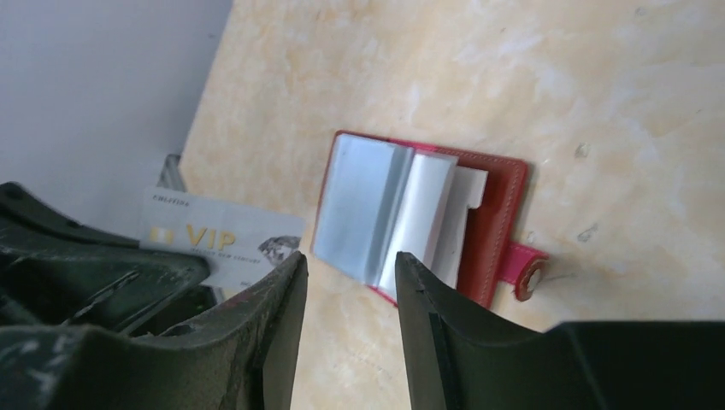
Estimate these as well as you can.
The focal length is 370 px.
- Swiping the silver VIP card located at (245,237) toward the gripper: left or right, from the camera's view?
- Right
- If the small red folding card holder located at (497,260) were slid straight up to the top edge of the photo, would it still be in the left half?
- No
